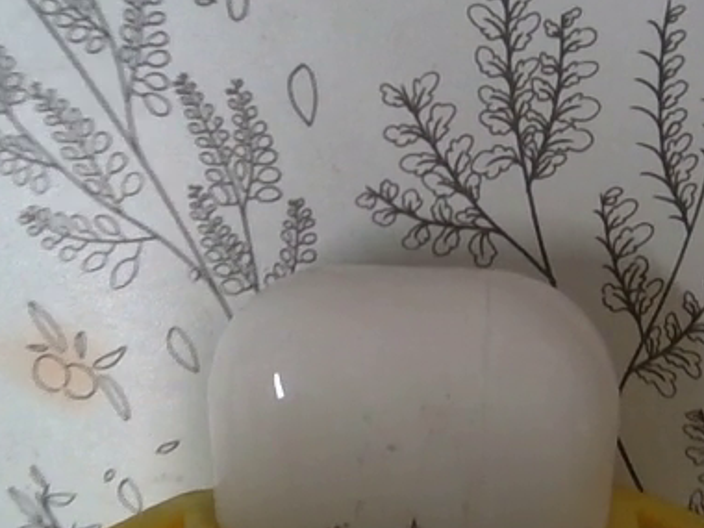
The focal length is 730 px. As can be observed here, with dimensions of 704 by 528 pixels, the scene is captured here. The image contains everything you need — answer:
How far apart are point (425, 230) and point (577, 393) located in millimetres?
29

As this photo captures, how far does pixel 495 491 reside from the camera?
7.1cm

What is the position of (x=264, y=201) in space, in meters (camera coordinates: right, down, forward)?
(-0.011, -0.008, 0.091)

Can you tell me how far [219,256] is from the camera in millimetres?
94

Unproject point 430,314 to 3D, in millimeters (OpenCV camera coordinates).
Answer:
(8, 5, 73)

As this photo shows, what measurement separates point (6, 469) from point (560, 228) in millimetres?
83

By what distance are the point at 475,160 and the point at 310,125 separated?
0.067 feet

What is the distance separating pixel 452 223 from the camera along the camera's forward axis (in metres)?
0.09

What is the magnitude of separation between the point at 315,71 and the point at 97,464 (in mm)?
62

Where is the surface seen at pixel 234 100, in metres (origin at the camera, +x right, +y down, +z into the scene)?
(-0.014, -0.020, 0.089)

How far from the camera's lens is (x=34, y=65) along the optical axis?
9.1 centimetres

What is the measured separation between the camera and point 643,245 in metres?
0.09

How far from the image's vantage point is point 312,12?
0.09 metres

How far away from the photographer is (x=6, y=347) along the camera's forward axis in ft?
0.33

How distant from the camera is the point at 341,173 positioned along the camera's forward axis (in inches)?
3.52

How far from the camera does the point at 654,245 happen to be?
8.7 centimetres

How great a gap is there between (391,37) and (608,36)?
0.03m

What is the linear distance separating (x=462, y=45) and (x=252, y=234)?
35 mm

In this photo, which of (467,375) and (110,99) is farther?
(110,99)

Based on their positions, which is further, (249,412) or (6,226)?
(6,226)
